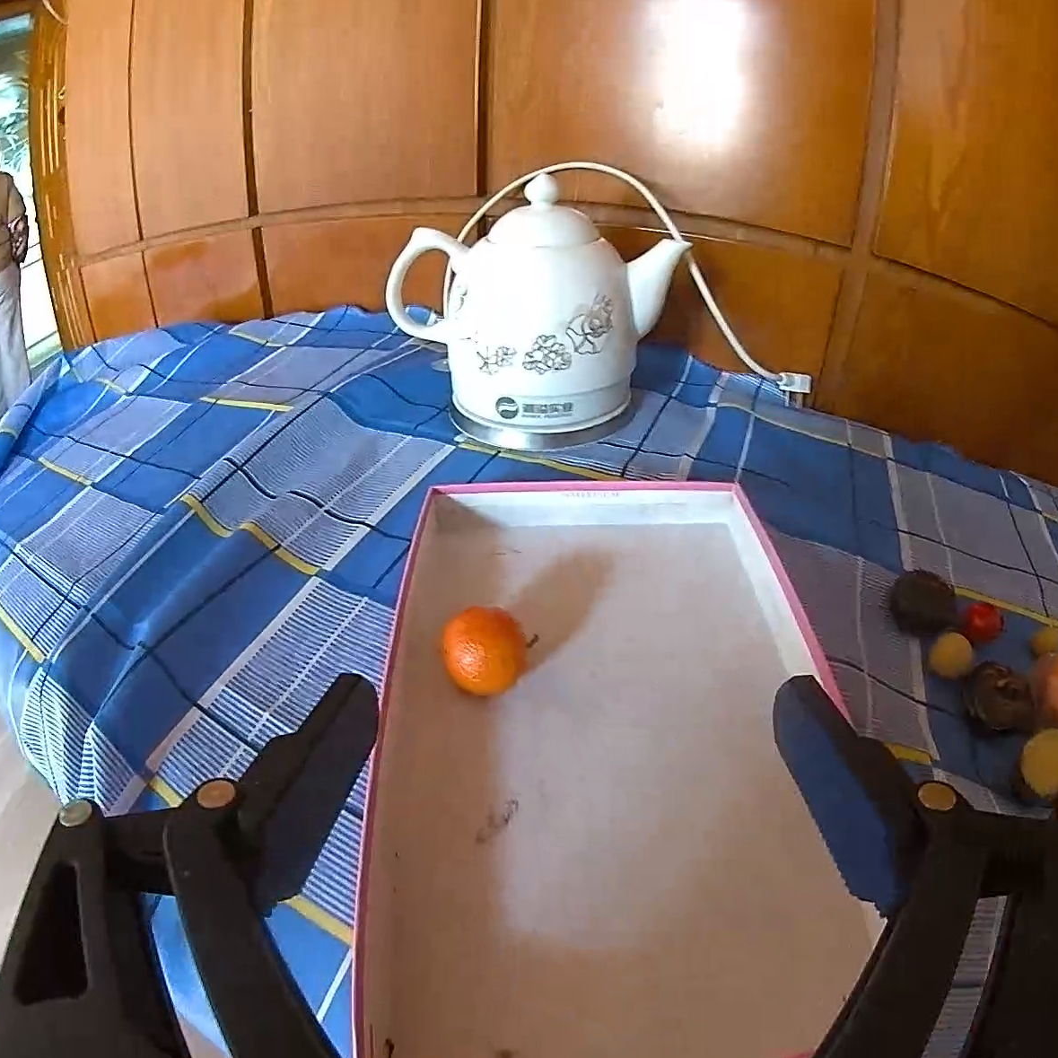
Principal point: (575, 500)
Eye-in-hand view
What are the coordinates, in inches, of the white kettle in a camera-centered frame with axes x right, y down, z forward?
(-0.9, -5.2, 14.2)
